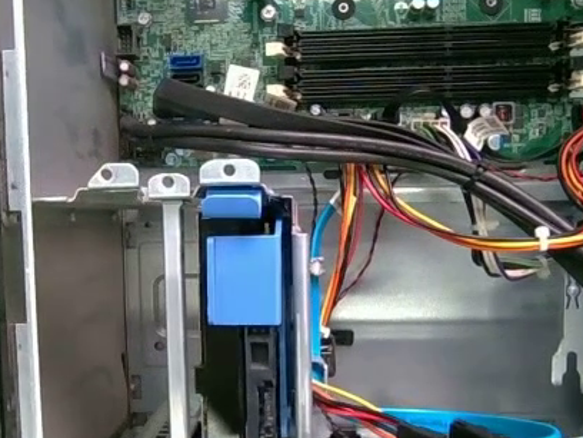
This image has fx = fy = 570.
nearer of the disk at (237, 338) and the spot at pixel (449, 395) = The disk at (237, 338).
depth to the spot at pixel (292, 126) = 0.23 metres.
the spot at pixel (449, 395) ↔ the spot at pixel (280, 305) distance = 0.20 metres.
